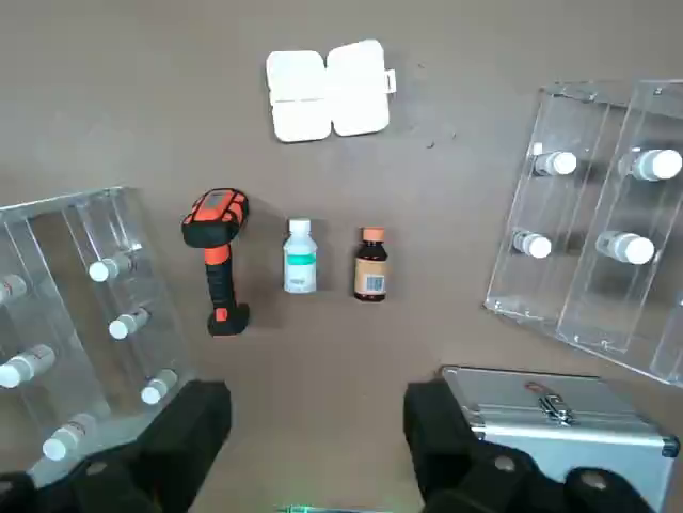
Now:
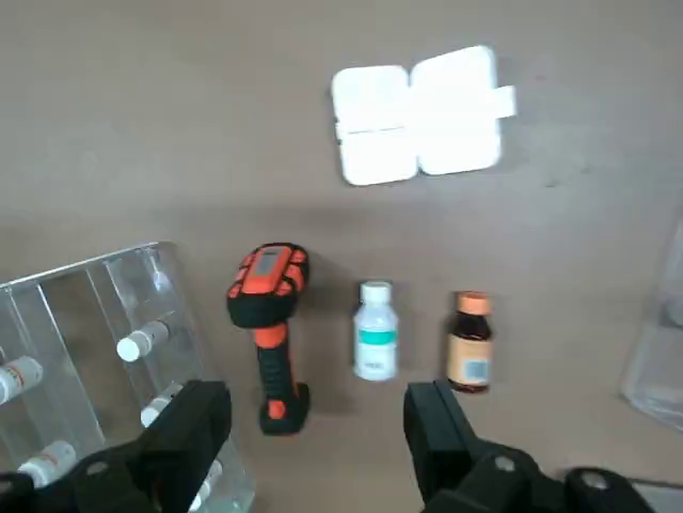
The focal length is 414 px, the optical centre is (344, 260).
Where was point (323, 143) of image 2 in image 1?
[259, 109]
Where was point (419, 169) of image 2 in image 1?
[333, 131]
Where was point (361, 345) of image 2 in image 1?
[288, 267]
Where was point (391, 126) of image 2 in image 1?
[310, 97]
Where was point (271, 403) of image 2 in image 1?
[217, 310]
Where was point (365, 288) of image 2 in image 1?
[292, 222]
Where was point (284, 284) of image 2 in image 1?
[227, 215]
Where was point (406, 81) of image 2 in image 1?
[322, 64]
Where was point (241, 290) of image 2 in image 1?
[193, 218]
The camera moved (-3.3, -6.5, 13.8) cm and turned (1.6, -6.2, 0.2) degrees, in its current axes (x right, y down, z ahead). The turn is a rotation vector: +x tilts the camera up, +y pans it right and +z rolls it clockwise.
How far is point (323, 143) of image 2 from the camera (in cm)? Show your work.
Match in image 1: (259, 109)
Lens distortion: small
Corrected for the turn = (259, 109) rotated by (-1.6, 6.2, -0.2) degrees = (305, 124)
Disparity in y = 124 − 143 = -19 px
Pixels from centre = 124 − 260 = -136 px
Depth = (focal length × move down − pixels from centre × move ahead) / disparity = (414 × (-6.5) − (-136) × 13.8) / (-19) = (-2691 − (-1876.8)) / (-19) = -814.2 / (-19) = 42.9 cm
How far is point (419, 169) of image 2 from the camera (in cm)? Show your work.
Match in image 1: (333, 131)
Lens distortion: small
Corrected for the turn = (333, 131) rotated by (-1.6, 6.2, -0.2) degrees = (377, 143)
Disparity in x = 377 − 419 = -42 px
Pixels from centre = 377 − 344 = 33 px
Depth = (focal length × move right − pixels from centre × move ahead) / disparity = (414 × (-3.3) − 33 × 13.8) / (-42) = (-1366.2 − 455.4) / (-42) = -1821.6 / (-42) = 43.4 cm
